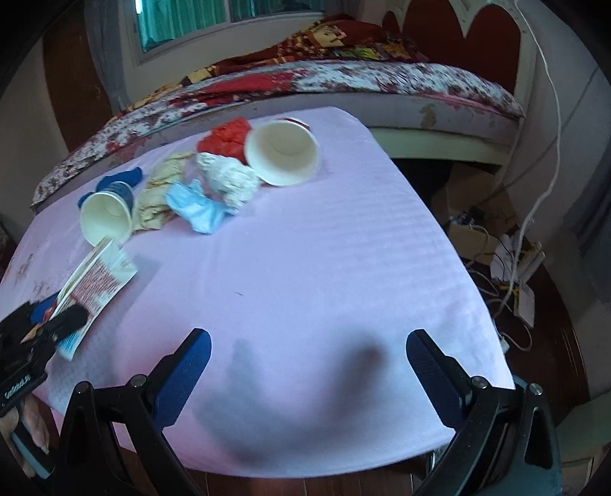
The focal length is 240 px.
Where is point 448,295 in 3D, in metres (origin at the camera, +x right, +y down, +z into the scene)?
(0.096, 0.022, 0.139)

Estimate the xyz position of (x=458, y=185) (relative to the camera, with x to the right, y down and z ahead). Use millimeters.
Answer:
(580, -298, 733)

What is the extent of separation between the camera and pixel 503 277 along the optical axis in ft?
1.910

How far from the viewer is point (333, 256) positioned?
170 mm

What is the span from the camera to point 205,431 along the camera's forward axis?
3.98 inches

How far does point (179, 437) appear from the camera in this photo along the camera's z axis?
9.7 cm

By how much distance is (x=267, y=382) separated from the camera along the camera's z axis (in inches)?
4.70

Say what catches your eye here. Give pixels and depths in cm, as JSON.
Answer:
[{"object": "floral cover", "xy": [343, 76], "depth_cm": 42.2}]

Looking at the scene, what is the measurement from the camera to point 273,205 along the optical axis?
215 millimetres

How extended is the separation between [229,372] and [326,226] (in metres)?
0.132

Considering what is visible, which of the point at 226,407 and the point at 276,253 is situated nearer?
the point at 226,407

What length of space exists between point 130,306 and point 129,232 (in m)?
0.106

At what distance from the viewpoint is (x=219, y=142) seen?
9.86 inches

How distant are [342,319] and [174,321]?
0.120 metres

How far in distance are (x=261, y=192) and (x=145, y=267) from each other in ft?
0.461

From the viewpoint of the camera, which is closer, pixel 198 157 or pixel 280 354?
pixel 280 354

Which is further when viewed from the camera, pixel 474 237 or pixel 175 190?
pixel 474 237

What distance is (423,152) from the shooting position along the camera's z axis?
1.942 feet
